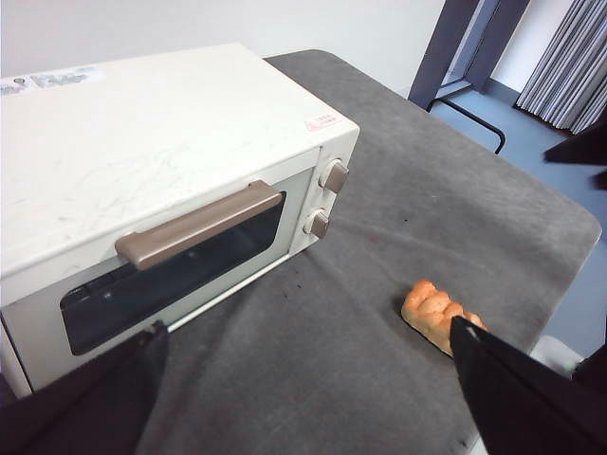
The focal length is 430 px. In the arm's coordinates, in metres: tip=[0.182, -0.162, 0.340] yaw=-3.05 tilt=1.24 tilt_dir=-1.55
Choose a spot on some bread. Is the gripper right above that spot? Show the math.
Bread: at (436, 316)
Going straight down, the gripper lands: below the image
Error right in the image: about 0.205 m
Error up in the image: about 0.254 m
Image right, in the arm's axes = (cos(yaw), sin(yaw)) = (cos(-3.05), sin(-3.05)) = (-0.996, -0.091)
Image up, in the arm's axes = (-sin(yaw), cos(yaw)) = (0.091, -0.996)
Move = error right * image right + error up * image up = 0.205 * (-0.996, -0.091) + 0.254 * (0.091, -0.996) = (-0.181, -0.272) m
New position = tip + move = (0.182, -0.162) + (-0.181, -0.272) = (0.001, -0.434) m
Distance to move = sqrt((-0.181)^2 + (-0.272)^2) = 0.327 m
Lined up (within 0.02 m)? 0.327 >= 0.02, so no
